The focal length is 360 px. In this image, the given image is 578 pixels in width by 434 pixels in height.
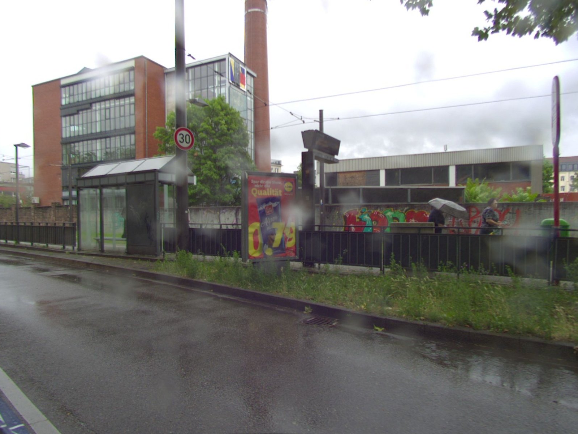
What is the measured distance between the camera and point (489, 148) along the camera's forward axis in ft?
69.6

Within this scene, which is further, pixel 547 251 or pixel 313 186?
pixel 313 186

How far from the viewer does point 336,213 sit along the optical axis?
1786 cm

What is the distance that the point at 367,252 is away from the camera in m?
7.78

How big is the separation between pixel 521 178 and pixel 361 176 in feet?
33.7

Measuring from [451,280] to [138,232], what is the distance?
886 cm

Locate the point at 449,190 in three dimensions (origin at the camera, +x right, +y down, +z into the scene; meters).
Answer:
(8.29, -1.33, 19.00)

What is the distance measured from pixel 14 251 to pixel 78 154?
31.5 metres

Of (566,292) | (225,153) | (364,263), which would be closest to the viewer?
(566,292)

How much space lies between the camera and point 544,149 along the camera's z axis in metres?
20.3

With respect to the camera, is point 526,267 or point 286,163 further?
point 286,163

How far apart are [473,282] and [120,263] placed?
30.0 feet

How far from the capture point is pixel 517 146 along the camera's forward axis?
2066 cm

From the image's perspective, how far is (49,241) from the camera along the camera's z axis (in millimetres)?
13838

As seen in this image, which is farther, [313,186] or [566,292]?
[313,186]

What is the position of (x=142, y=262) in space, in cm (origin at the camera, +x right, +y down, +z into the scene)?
(-437, 132, 1053)

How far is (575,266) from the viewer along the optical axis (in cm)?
508

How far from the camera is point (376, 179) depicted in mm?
23758

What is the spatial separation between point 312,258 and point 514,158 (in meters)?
17.8

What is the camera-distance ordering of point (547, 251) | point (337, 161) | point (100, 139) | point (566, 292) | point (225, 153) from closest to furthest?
point (566, 292) < point (547, 251) < point (337, 161) < point (225, 153) < point (100, 139)

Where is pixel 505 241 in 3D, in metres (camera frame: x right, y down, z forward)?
(3.89, 0.42, 6.68)

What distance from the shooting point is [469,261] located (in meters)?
6.89

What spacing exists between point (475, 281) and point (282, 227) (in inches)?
150
